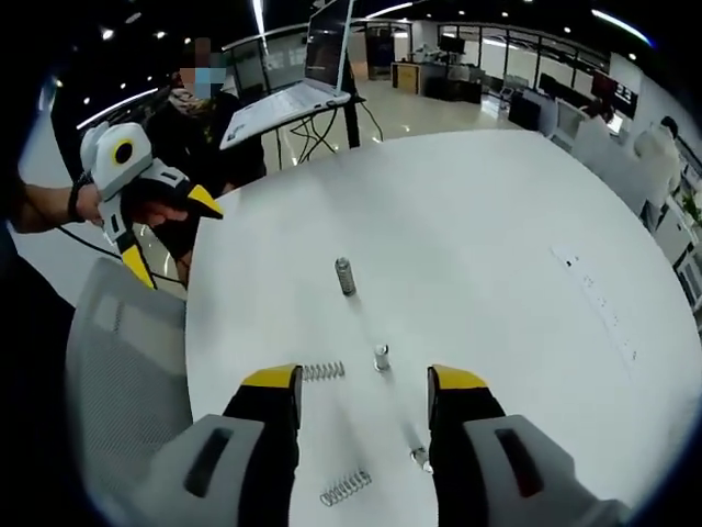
So how far away from us is point (559, 248) in this picture? (Unit: cm) Roughly is fine.
28 cm
I'm wondering how far point (250, 337) is from point (406, 327). (Unit: cm) Roughly is fine.
19 cm
Of the two, point (298, 195) and point (250, 337), which is closest to the camera?
point (250, 337)
Looking at this photo, what's the depth of point (406, 327)? (Unit: cm) Roughly is fine.
24 cm
